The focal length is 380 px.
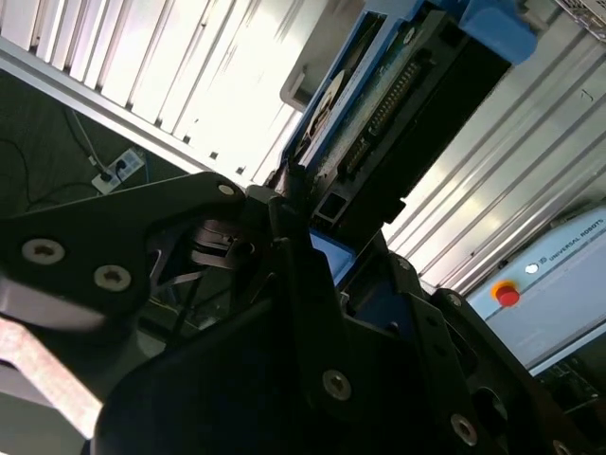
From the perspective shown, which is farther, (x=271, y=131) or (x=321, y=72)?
(x=271, y=131)

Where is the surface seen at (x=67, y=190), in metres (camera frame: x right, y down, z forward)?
(-0.933, -0.143, 1.487)

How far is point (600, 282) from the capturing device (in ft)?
1.771

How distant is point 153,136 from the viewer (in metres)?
0.496

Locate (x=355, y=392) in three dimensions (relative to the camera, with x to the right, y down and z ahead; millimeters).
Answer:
(10, 29, 66)

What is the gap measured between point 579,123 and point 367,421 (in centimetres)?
54.3

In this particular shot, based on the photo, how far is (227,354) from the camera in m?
0.069

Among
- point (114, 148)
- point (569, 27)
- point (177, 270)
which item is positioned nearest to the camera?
point (177, 270)

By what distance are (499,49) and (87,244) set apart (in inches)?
4.05

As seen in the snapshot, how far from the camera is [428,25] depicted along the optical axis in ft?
0.334

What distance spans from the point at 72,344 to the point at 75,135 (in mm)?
1566

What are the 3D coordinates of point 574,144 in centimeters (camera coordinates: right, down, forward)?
(34.8, -10.4, 47.4)

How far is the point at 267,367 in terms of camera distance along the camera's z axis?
0.230 feet

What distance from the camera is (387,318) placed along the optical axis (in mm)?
107

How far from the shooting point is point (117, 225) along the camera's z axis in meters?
0.080

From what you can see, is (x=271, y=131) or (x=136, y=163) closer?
(x=271, y=131)

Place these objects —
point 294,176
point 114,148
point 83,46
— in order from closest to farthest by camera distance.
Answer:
point 294,176, point 83,46, point 114,148

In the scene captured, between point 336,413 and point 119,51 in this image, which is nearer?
point 336,413

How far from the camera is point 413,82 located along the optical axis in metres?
0.103

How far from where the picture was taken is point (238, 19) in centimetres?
41.8

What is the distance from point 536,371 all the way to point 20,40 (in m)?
0.898

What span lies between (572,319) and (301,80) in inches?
21.54

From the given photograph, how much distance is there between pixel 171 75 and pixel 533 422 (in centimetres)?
48.1
